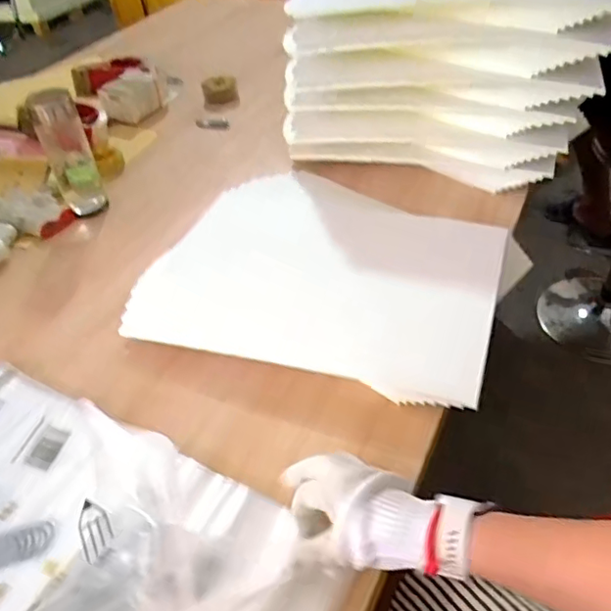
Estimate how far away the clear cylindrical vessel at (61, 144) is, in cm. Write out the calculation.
Opposite edges: (42, 90), (93, 215)
Real size ≈ 20.6 cm
Apparent size = √((93 − 42)² + (215 − 90)²) = 135 px
Focal length ≈ 570 px
Distance from the camera = focal length × real size ÷ apparent size = 570 × 20.6 ÷ 135 = 87.0 cm
